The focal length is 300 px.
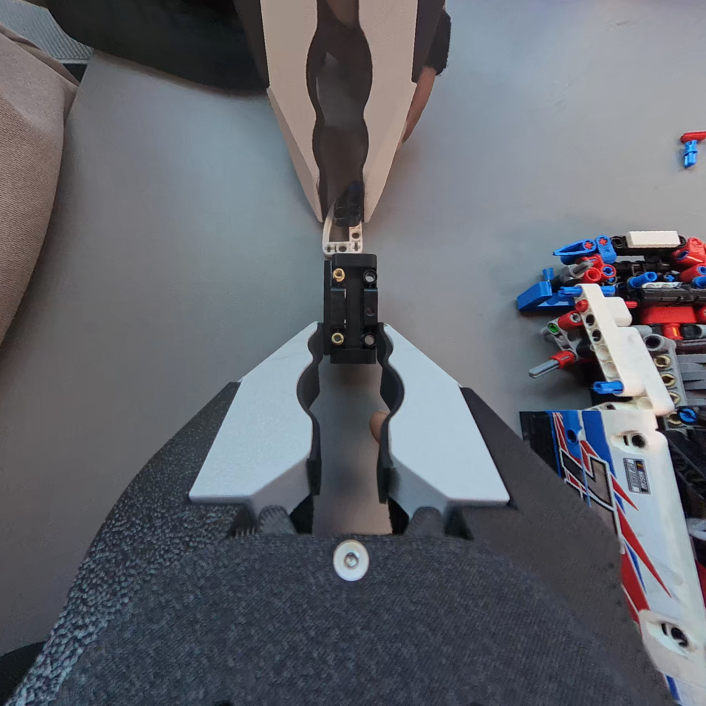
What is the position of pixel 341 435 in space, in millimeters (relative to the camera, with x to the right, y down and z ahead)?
(-6, 44, 157)

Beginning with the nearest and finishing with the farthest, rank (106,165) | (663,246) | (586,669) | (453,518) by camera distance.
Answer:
(586,669) → (453,518) → (663,246) → (106,165)

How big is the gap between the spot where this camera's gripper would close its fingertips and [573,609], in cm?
12.4

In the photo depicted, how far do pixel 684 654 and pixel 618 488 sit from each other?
0.05 metres

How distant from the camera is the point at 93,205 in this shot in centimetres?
18.3

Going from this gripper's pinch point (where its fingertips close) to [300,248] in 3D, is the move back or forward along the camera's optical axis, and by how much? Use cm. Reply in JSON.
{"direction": "forward", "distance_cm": 2.5}

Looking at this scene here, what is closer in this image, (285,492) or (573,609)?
(573,609)

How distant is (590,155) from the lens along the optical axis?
0.19m

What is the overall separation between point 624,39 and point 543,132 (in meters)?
0.10

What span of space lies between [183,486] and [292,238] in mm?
151

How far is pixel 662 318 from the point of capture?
0.14 m

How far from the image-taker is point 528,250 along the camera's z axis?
0.585 ft

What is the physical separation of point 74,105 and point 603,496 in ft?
1.22

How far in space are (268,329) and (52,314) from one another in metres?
0.12

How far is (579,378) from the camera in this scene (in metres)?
0.16

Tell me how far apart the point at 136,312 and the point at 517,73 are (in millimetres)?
294

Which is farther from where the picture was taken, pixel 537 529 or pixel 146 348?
pixel 146 348

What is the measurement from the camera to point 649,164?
0.625ft

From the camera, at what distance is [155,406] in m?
0.16

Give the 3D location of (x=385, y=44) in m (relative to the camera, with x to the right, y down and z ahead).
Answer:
(0.014, -0.135, 0.130)

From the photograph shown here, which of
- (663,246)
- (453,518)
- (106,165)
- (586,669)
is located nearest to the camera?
(586,669)

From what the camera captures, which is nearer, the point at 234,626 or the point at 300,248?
the point at 234,626

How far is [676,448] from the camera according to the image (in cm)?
10.8

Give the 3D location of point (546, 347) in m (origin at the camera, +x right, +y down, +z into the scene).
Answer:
(0.109, -0.003, 0.167)

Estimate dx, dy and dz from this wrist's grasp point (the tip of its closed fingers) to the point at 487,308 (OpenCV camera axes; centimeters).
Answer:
(7.8, -1.1, 1.9)

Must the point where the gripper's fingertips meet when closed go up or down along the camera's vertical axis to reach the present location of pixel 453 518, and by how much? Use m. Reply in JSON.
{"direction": "down", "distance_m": 0.050}

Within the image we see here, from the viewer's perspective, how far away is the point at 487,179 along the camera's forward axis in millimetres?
188
